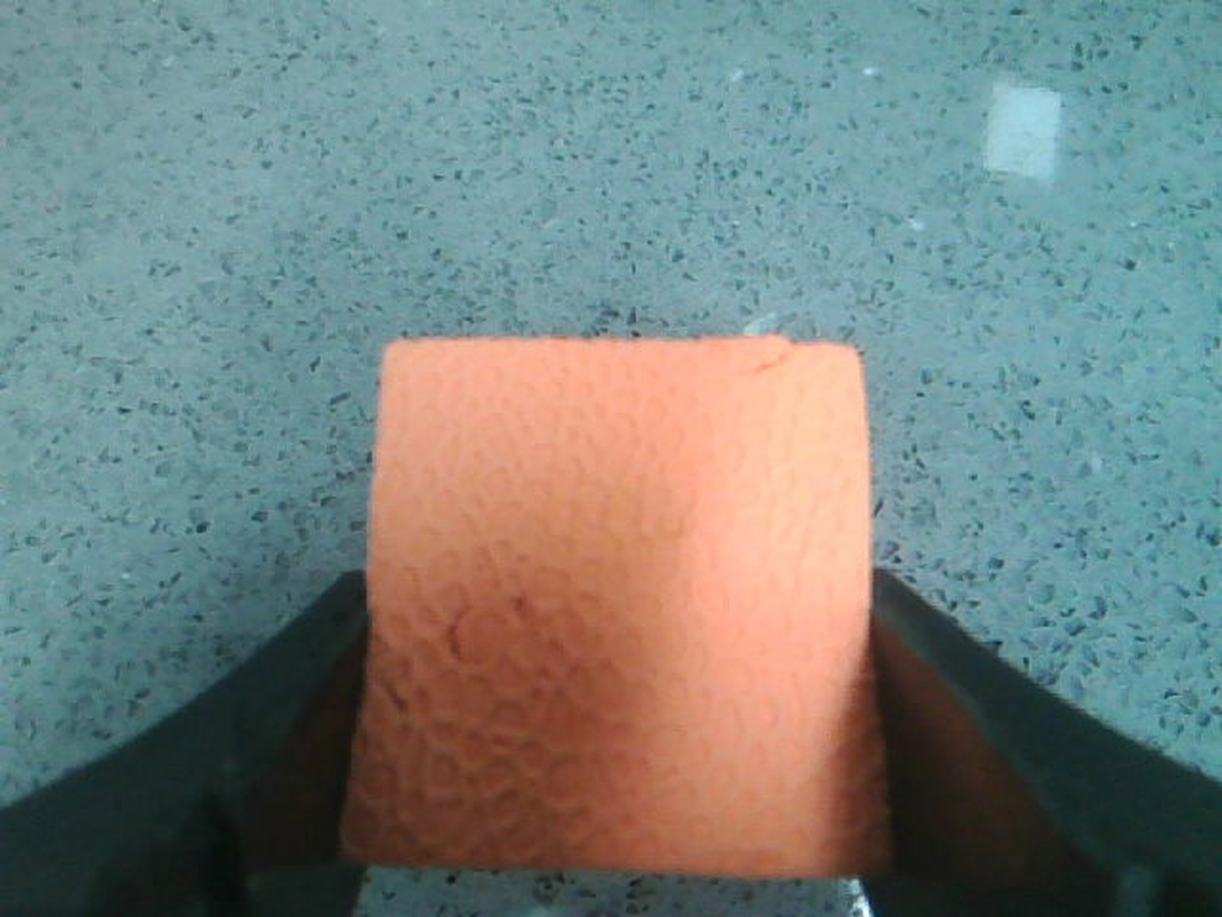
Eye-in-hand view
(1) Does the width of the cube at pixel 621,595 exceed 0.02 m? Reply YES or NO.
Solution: YES
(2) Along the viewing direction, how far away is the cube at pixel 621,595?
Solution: 103 mm
